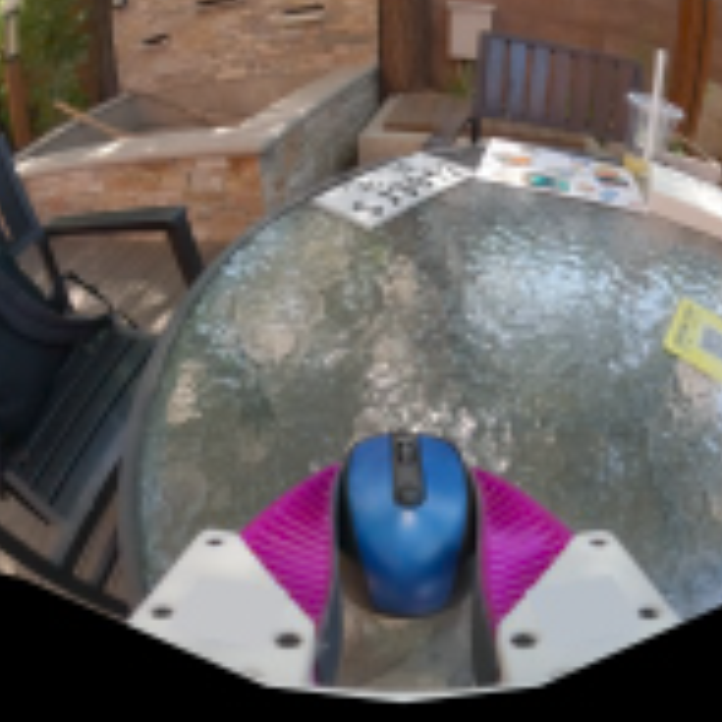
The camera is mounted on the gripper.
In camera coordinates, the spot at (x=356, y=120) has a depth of 2309 mm.
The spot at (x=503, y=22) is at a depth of 2230 mm.
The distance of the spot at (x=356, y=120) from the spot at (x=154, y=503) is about 2595 mm.
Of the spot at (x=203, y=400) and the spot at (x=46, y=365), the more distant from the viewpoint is the spot at (x=46, y=365).
